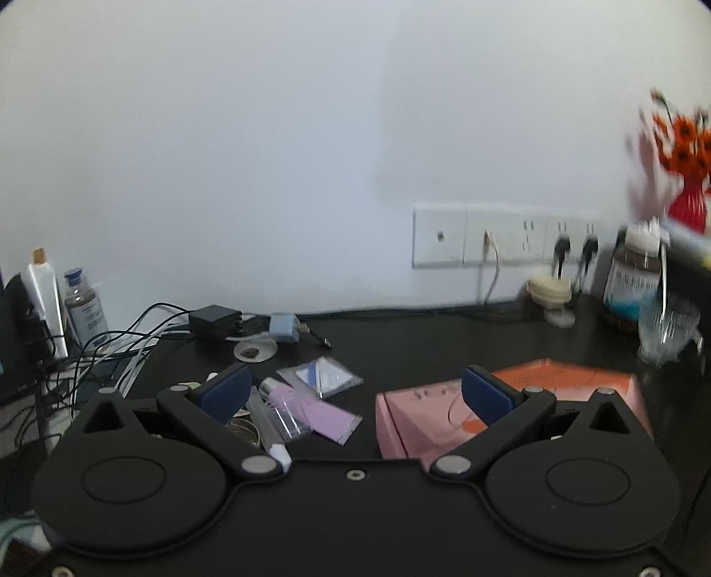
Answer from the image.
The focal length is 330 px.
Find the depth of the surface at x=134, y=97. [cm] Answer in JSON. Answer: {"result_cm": 35.5}
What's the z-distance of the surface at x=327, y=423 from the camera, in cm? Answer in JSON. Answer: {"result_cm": 29.6}
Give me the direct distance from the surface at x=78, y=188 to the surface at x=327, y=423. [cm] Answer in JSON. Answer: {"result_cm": 53.0}
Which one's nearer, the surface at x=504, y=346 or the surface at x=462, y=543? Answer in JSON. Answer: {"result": "surface at x=462, y=543"}
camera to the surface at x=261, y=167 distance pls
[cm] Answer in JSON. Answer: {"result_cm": 43.4}
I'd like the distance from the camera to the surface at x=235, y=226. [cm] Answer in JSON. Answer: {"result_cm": 45.9}
